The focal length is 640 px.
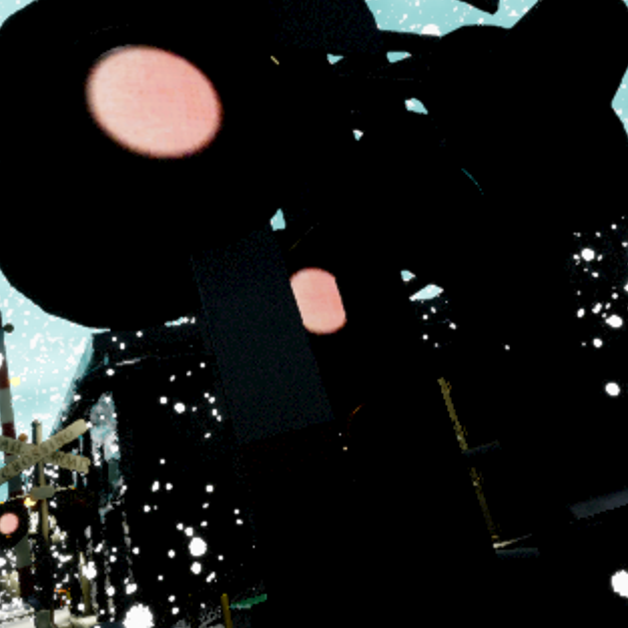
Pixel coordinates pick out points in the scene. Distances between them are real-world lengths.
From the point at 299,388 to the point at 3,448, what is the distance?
12320 mm

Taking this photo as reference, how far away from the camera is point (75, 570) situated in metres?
41.2

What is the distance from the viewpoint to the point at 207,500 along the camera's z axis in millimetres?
26578

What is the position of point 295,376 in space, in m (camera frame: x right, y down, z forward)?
(-0.05, 0.13, 1.58)

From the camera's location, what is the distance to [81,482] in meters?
34.5

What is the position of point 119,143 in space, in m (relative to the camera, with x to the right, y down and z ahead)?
(-0.43, -0.38, 1.32)

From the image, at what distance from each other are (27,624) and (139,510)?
24.4 meters

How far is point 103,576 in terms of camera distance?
32.7 metres

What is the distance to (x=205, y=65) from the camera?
58.9 inches

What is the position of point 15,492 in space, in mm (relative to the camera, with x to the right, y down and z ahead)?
(-5607, 3184, 12125)

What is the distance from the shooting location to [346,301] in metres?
1.75

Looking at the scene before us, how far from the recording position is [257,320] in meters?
1.58

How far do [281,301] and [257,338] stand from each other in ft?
0.40

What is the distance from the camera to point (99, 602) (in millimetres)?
32345

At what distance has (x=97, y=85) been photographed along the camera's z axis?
134cm
